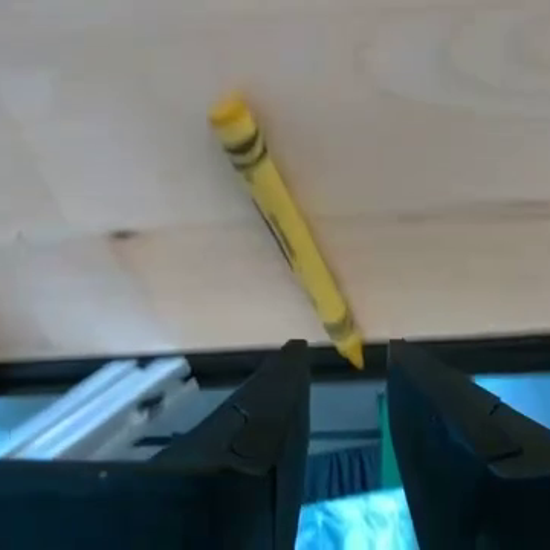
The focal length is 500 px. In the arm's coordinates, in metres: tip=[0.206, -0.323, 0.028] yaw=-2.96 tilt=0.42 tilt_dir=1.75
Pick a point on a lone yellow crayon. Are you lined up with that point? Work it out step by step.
Lone yellow crayon: at (280, 229)
Where the gripper would land: (345, 263)
Gap right in the picture ≈ -0.017 m
Gap up in the picture ≈ 0.014 m
Picture right, in the arm's axes = (cos(yaw), sin(yaw)) = (cos(-2.96), sin(-2.96)) = (-0.984, -0.181)
Picture up, in the arm's axes = (-sin(yaw), cos(yaw)) = (0.181, -0.984)
Move = gap right * picture right + gap up * picture up = -0.017 * (-0.984, -0.181) + 0.014 * (0.181, -0.984) = (0.019, -0.011) m
Target = tip + move = (0.206, -0.323) + (0.019, -0.011) = (0.225, -0.334) m
Distance to move = sqrt(0.019^2 + (-0.011)^2) = 0.022 m
Lined up (within 0.02 m)? 0.022 >= 0.02, so no
